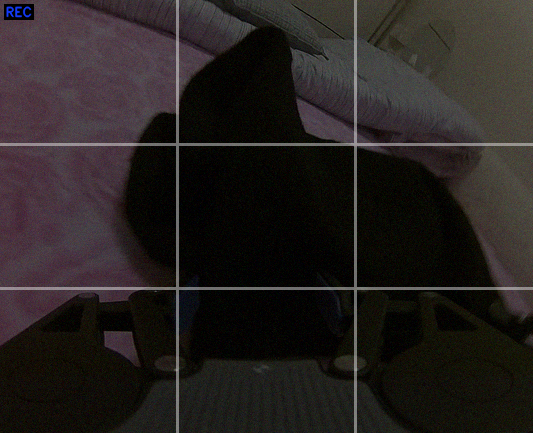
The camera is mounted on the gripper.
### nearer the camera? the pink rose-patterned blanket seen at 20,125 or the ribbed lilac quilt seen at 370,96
pink rose-patterned blanket

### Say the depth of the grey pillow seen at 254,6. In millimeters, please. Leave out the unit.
634

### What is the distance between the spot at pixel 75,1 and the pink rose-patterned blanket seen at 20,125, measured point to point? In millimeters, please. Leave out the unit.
532

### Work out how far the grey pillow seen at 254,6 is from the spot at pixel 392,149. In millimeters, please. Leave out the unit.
634

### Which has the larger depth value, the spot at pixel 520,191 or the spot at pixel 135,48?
spot at pixel 520,191

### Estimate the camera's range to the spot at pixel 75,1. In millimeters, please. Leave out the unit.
463

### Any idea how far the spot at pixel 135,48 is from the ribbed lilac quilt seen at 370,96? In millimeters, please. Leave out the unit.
637

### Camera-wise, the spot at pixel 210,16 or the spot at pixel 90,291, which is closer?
spot at pixel 90,291

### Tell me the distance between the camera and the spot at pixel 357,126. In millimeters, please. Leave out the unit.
921

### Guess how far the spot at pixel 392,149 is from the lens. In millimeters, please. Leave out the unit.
964

